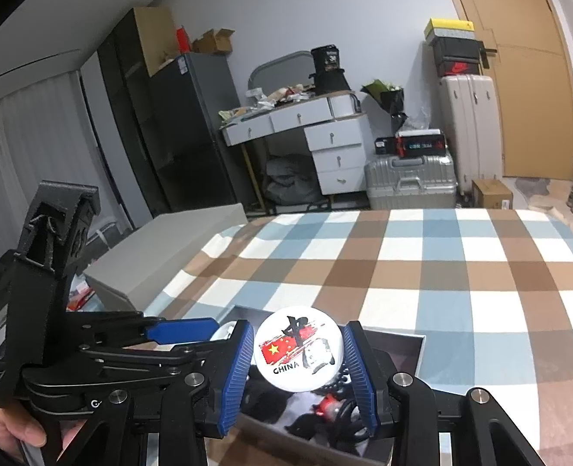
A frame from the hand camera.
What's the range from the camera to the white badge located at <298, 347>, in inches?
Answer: 4.4
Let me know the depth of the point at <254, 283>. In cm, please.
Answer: 39.9
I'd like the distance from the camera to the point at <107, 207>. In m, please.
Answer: 2.734
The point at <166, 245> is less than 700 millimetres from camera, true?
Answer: yes
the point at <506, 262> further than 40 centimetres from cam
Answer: no
